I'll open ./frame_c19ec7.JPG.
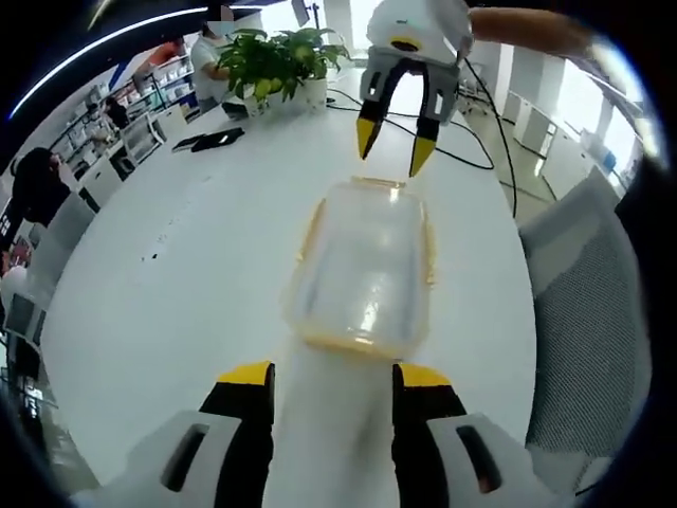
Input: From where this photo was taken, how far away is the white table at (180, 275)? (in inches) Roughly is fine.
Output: 11 inches
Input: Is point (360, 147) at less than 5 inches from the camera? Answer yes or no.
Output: no
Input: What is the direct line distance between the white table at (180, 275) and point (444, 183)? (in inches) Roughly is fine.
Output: 18 inches
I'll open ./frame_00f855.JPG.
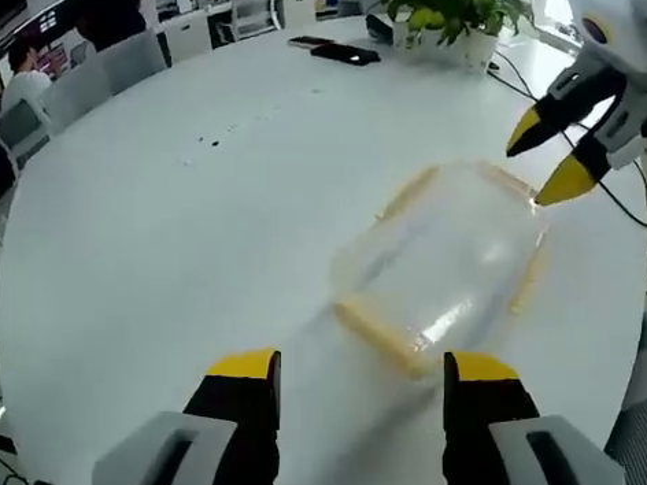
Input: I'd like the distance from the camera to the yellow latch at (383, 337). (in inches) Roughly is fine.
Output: 8 inches
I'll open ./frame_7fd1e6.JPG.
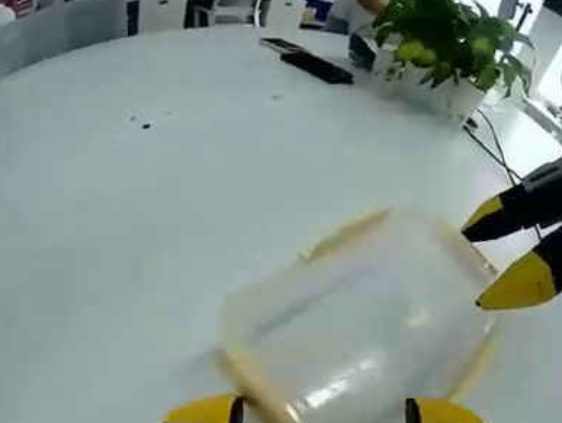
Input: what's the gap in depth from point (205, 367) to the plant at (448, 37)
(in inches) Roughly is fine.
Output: 12 inches
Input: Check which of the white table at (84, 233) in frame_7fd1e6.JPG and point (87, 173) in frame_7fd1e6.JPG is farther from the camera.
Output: point (87, 173) in frame_7fd1e6.JPG
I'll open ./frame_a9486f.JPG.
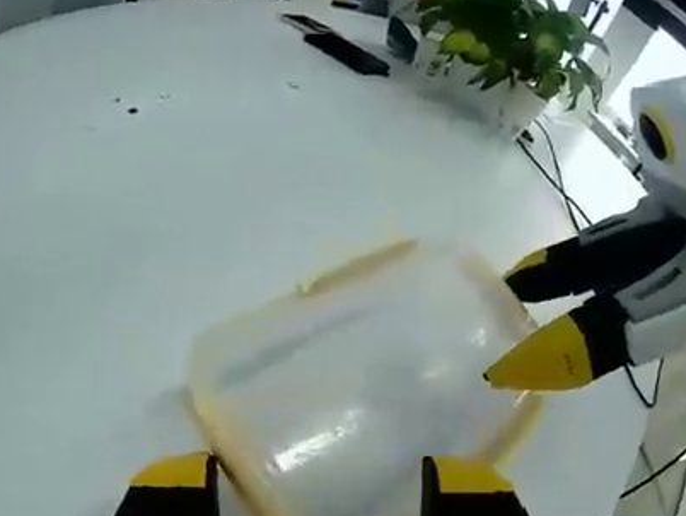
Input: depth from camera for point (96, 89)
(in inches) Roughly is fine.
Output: 12 inches
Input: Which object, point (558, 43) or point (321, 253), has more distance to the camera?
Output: point (558, 43)
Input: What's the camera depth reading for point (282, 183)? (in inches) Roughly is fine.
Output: 12 inches
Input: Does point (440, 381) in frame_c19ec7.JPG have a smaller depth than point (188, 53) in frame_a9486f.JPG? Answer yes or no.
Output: yes
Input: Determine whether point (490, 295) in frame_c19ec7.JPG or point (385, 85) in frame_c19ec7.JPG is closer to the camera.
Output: point (385, 85) in frame_c19ec7.JPG
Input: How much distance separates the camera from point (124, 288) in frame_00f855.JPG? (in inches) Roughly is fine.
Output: 10 inches
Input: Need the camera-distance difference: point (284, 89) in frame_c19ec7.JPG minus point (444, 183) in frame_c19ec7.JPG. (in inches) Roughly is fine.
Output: 5 inches
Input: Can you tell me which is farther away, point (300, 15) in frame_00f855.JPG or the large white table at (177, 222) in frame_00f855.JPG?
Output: point (300, 15) in frame_00f855.JPG
